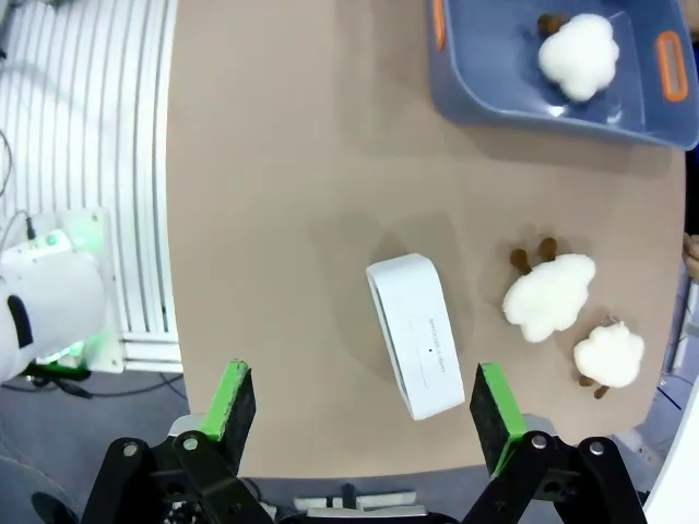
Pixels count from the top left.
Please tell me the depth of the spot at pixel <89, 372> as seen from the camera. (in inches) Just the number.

19.7

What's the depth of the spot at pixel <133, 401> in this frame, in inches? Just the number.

52.8

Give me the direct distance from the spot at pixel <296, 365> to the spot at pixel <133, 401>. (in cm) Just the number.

132.9

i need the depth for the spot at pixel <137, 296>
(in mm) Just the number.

497

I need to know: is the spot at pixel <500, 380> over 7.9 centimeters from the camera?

Yes

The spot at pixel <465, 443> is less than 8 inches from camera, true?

No

